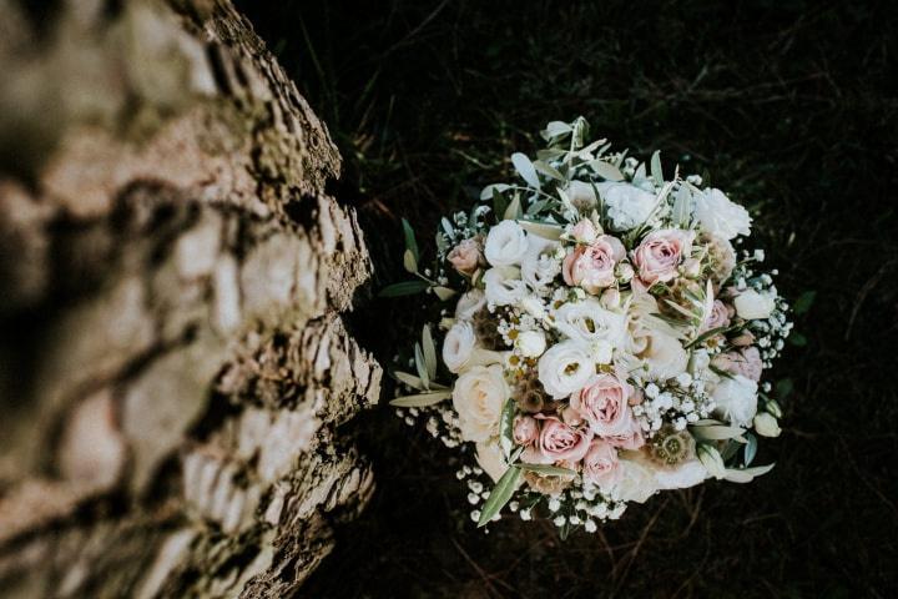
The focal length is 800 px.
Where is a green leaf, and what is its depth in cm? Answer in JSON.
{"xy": [548, 469], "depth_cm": 56.5}
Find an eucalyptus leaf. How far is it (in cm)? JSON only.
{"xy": [420, 399], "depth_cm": 62.7}
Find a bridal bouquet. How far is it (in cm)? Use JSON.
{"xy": [595, 336], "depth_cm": 55.3}
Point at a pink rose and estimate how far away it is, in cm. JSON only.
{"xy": [604, 404], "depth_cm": 55.1}
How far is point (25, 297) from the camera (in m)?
0.388
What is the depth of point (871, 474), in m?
0.868
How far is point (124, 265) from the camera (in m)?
0.414
